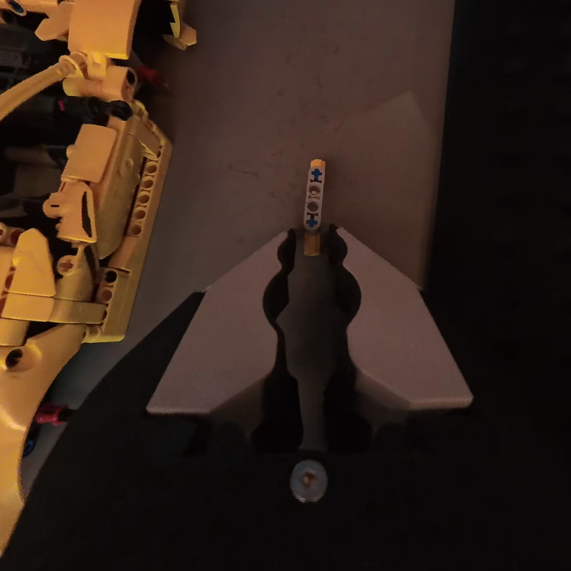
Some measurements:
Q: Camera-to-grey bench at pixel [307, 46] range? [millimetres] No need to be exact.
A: 169 millimetres
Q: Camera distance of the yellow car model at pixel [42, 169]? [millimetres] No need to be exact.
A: 145 millimetres
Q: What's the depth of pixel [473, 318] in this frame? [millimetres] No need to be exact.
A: 124 millimetres
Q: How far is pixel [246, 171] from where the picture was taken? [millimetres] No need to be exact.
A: 163 millimetres
